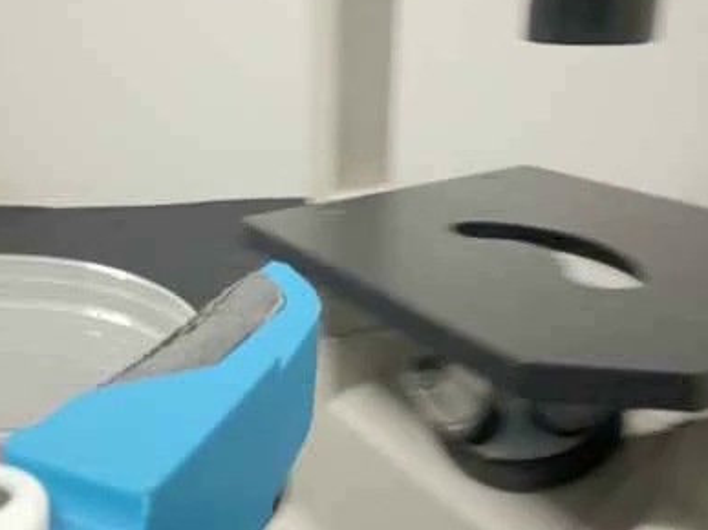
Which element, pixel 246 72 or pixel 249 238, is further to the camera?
pixel 246 72

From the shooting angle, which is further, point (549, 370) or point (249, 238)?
point (249, 238)

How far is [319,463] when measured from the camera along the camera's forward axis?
0.385 meters

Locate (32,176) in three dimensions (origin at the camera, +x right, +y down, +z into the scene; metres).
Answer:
(-0.415, -0.114, 0.988)

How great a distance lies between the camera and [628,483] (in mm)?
301

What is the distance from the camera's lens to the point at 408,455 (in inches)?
13.11

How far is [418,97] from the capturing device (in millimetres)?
940

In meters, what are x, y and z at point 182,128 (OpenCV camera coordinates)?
(-0.218, -0.173, 0.985)

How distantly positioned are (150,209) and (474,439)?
29.52 inches

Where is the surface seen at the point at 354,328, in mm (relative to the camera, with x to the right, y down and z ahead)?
(0, 29, 367)

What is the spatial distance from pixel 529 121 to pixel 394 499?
0.711 meters

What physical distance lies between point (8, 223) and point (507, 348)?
79.1 cm

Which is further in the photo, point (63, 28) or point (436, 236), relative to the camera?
point (63, 28)

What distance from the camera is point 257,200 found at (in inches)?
39.54

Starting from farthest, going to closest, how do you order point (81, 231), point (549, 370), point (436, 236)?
point (81, 231) > point (436, 236) > point (549, 370)

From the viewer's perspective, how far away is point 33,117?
0.959 metres

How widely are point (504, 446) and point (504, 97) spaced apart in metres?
0.710

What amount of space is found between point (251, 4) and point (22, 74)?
0.973ft

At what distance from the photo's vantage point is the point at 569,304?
26.3cm

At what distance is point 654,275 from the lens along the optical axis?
28.4cm

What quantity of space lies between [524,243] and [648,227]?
5.4 centimetres

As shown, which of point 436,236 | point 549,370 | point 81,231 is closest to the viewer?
point 549,370

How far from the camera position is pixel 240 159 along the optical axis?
1012 mm
